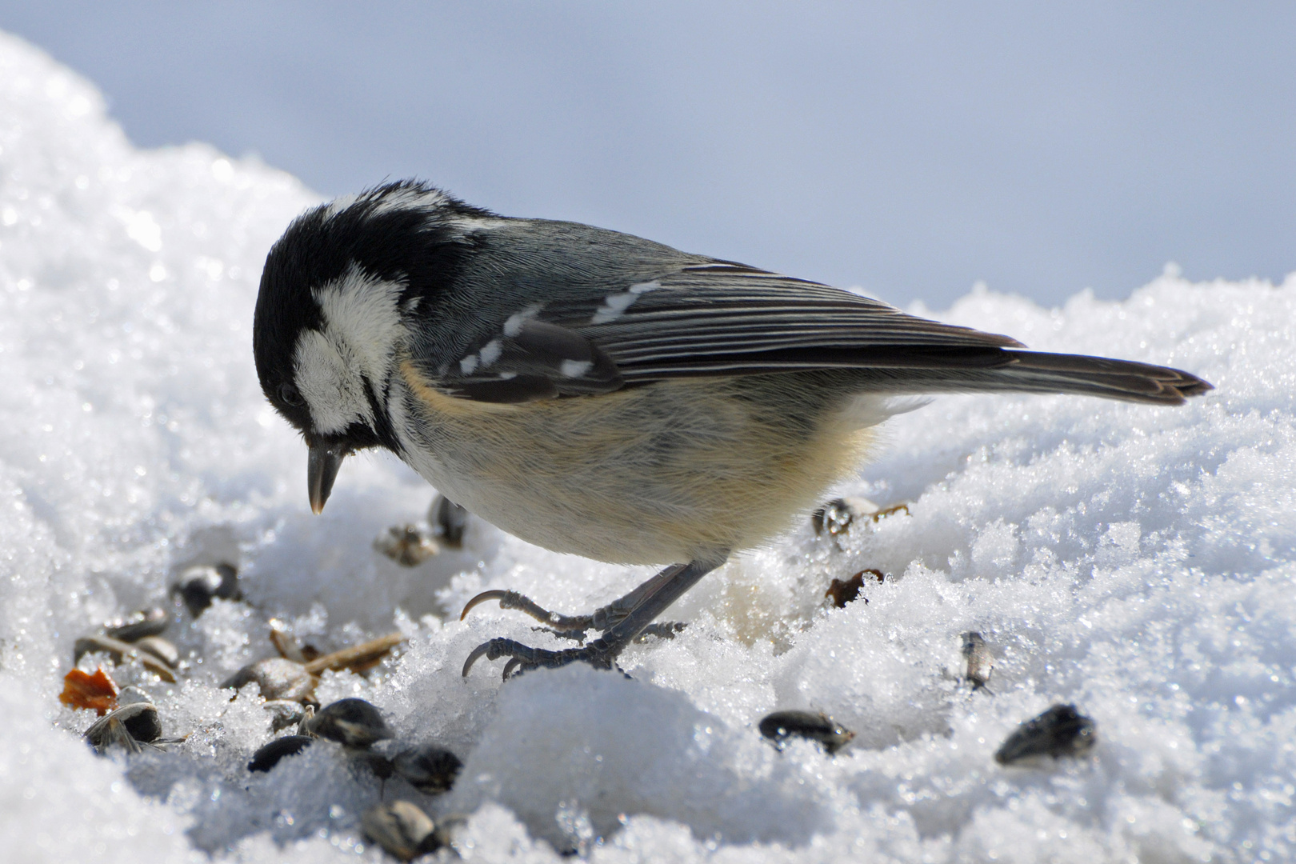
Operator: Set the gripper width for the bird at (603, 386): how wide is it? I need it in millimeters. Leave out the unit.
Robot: 51
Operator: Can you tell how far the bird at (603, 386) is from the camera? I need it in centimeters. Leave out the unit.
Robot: 14.3
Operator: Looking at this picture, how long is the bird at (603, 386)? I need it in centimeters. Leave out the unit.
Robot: 11.5
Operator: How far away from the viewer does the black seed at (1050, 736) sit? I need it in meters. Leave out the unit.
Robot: 0.111
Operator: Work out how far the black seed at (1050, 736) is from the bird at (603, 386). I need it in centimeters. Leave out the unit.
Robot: 6.2
